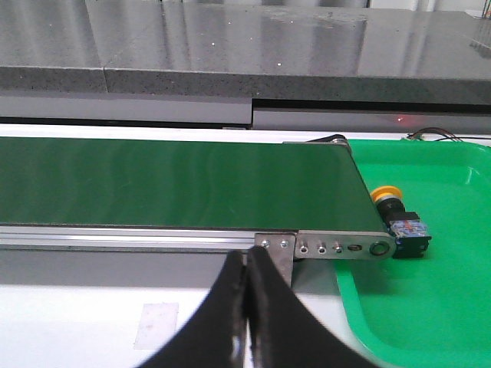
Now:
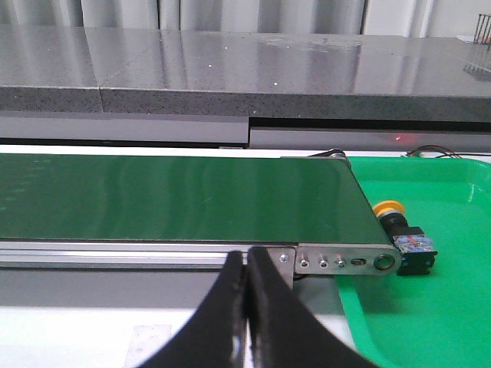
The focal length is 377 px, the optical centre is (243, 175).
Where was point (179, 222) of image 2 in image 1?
[184, 208]
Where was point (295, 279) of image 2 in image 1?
[295, 261]
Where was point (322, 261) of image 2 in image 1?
[321, 247]
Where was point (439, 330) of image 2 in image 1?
[430, 311]
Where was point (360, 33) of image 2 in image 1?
[367, 6]
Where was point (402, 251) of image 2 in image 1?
[397, 236]
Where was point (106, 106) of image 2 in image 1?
[110, 86]
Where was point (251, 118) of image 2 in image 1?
[254, 99]
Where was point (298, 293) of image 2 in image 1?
[297, 274]
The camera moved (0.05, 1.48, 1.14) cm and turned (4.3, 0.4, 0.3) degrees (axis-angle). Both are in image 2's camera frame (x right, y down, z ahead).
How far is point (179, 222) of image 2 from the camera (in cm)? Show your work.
In image 1: (184, 208)
Lens distortion: small
Corrected for the turn = (184, 208) rotated by (-4.3, -0.4, -0.3) degrees = (181, 237)
Shift in y = 237 − 222 = 15 px
Pixels from centre = 237 − 175 = 62 px
Depth = (focal length × move down − pixels from centre × move ahead) / shift = (377 × 1.48 − 62 × 1.14) / 15 = (557.96 − 70.68) / 15 = 487.28 / 15 = 32.5 cm
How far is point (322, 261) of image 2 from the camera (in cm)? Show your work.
In image 1: (321, 247)
Lens distortion: small
Corrected for the turn = (321, 247) rotated by (-4.3, -0.4, -0.3) degrees = (320, 276)
Shift in y = 276 − 261 = 15 px
Pixels from centre = 276 − 175 = 101 px
Depth = (focal length × move down − pixels from centre × move ahead) / shift = (377 × 1.48 − 101 × 1.14) / 15 = (557.96 − 115.14) / 15 = 442.82 / 15 = 29.5 cm
